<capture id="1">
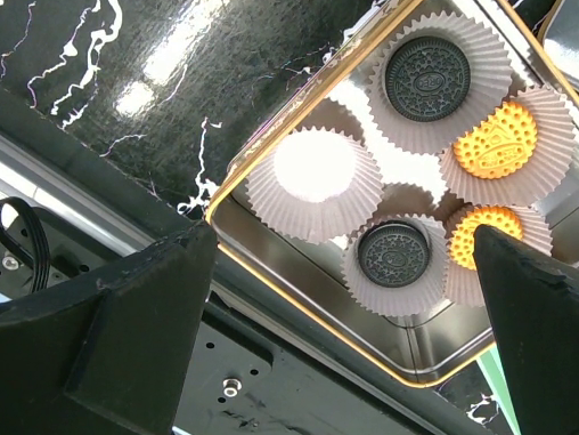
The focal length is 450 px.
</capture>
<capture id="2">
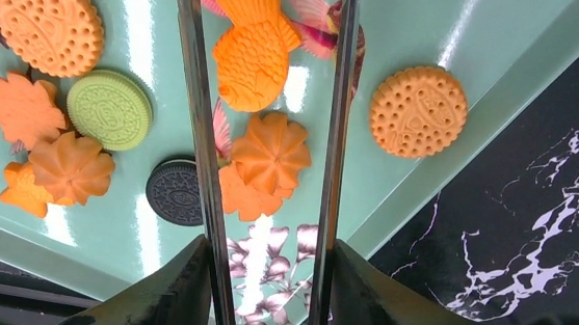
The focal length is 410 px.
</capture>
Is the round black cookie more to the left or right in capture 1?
Right

